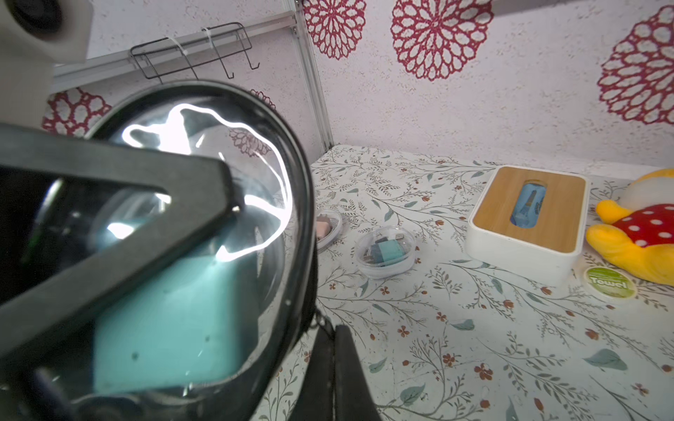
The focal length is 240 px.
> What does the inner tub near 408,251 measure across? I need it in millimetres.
106 mm
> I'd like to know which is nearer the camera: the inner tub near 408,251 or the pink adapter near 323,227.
the inner tub
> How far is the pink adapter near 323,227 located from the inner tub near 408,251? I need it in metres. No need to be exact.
0.17 m
